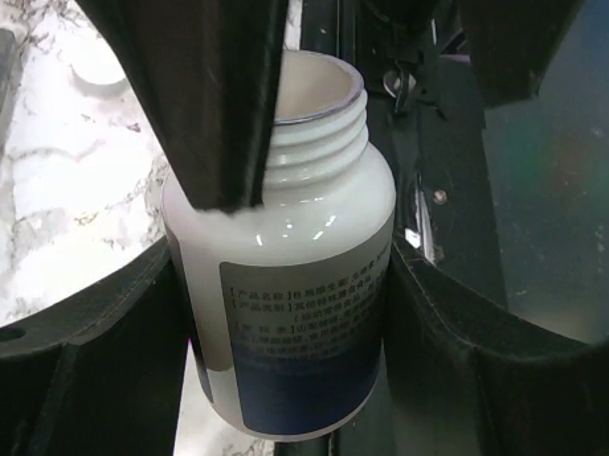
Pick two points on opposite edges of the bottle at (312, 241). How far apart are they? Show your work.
True size ≈ 4.4 cm
Opposite edges: (179, 272), (392, 224)
Apparent size = √((392 − 179)² + (272 − 224)²) = 218 px
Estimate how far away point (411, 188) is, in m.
0.385
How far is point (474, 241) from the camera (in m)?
0.377
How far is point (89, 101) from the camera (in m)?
0.343
